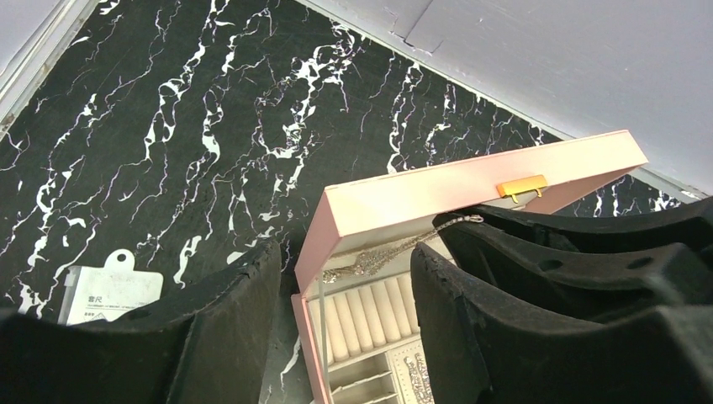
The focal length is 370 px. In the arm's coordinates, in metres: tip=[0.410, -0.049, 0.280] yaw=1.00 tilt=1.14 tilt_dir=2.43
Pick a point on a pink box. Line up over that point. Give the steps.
Pink box: pixel (377, 210)
Going straight down, the gripper lands at: (276, 278)
Gap right in the image ≈ 0.025 m
Gap up in the image ≈ 0.023 m
Image right, in the arm's axes = (cos(yaw), sin(yaw)) = (cos(1.00), sin(1.00)) = (0.540, 0.841)
Image up, in the arm's axes = (-sin(yaw), cos(yaw)) = (-0.841, 0.540)
Move = gap right × image right + gap up × image up = 0.025 × (0.540, 0.841) + 0.023 × (-0.841, 0.540) = (-0.006, 0.033) m
New position = tip + move = (0.410, -0.049) + (-0.006, 0.033) = (0.404, -0.016) m
Length of the move = √((-0.006)² + 0.033²) = 0.034 m
Lined up before the move (within 0.02 m)? 0.034 ≥ 0.02, so no
